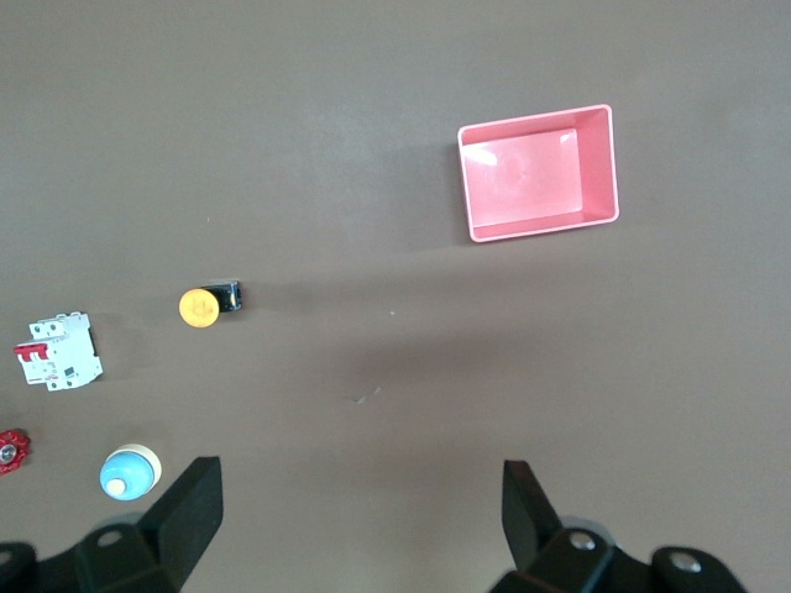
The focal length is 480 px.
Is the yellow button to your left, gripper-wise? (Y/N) Y
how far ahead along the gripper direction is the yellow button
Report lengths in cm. 30.9 cm
